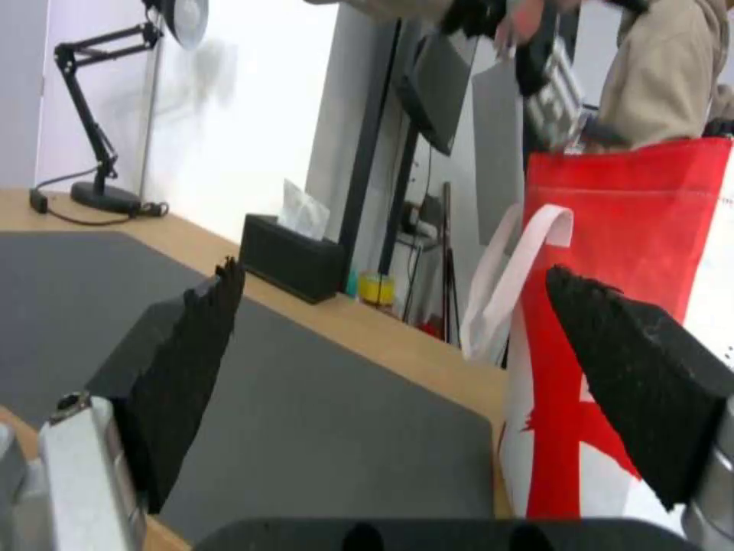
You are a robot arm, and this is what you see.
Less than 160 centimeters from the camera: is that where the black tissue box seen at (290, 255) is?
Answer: Yes.
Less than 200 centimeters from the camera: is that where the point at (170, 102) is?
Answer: Yes.
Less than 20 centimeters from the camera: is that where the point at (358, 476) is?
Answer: No.
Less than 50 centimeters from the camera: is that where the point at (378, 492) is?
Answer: Yes.
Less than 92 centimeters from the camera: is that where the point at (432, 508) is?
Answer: Yes.
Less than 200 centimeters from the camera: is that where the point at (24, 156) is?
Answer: Yes.
